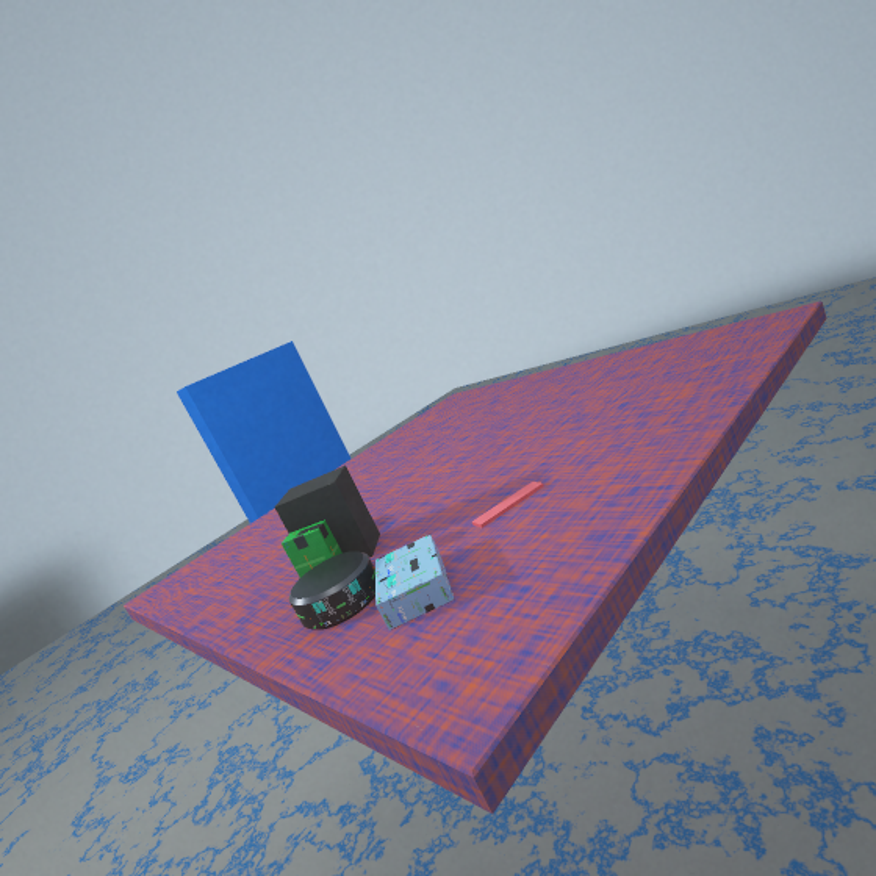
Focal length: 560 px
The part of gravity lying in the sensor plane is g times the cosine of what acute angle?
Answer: 13°.
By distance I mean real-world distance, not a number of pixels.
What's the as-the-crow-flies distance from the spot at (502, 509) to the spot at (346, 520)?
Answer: 17.4 centimetres.
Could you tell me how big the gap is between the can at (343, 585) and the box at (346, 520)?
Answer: 4.4 centimetres.
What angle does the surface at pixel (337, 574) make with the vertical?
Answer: 89°.
